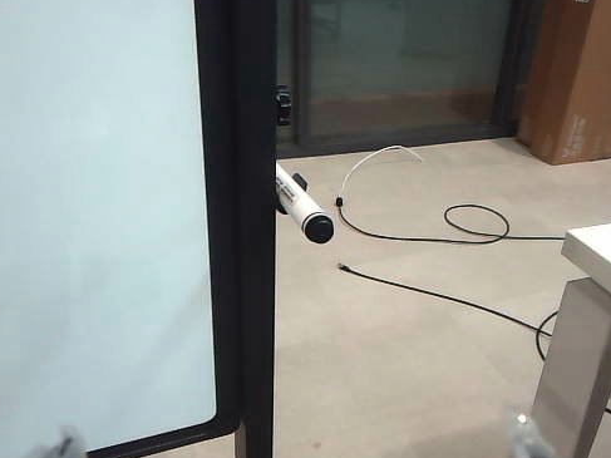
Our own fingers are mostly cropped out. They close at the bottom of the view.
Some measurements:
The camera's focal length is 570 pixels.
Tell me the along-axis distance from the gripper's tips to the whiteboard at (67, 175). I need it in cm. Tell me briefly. That'd be 18.7 cm.
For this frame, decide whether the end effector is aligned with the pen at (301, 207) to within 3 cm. no
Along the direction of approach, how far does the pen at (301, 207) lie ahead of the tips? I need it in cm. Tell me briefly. Around 19.3 cm to go.
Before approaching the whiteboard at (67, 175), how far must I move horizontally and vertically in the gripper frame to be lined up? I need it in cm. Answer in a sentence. The gripper should go 13.3 cm to the left and 4.5 cm down.
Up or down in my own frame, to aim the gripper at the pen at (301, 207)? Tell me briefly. You'd move down.
